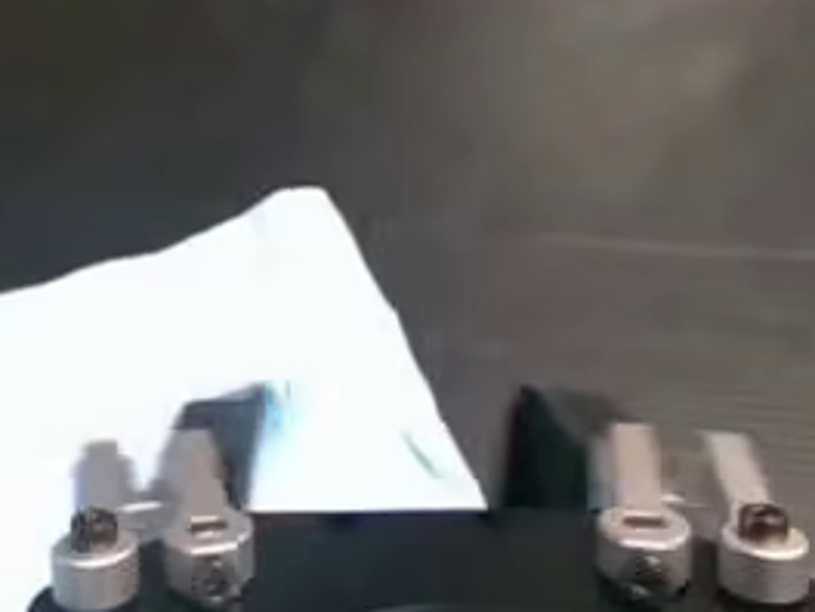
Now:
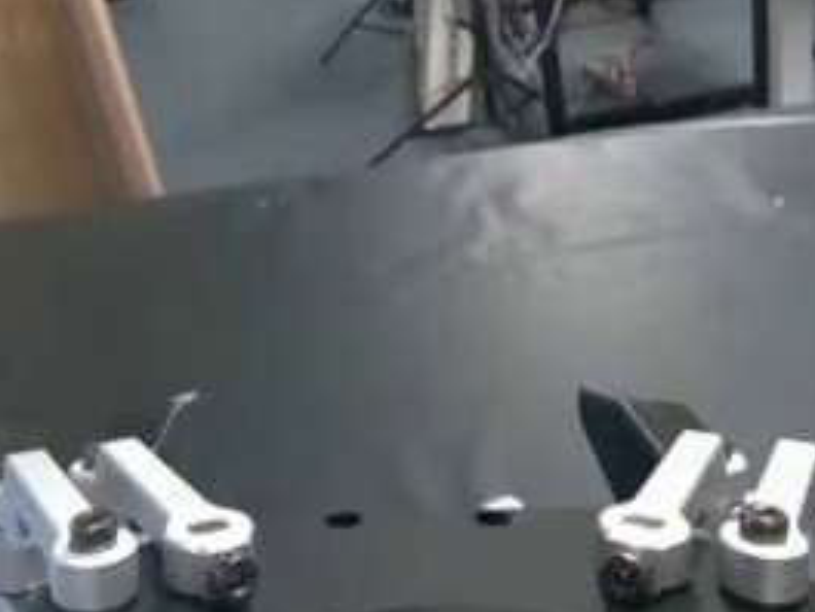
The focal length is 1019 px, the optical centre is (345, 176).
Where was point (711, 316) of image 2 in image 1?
out of view
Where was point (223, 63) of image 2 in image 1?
out of view
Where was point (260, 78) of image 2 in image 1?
out of view
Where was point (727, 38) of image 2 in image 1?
out of view
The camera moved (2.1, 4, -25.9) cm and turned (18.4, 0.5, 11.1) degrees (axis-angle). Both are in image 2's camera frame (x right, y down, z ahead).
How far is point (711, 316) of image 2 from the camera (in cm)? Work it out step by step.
Match in image 1: out of view, so can't triangulate
Depth ≈ 43.1 cm
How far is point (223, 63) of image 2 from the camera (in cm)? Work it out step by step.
Match in image 1: out of view, so can't triangulate
Depth ≈ 384.0 cm
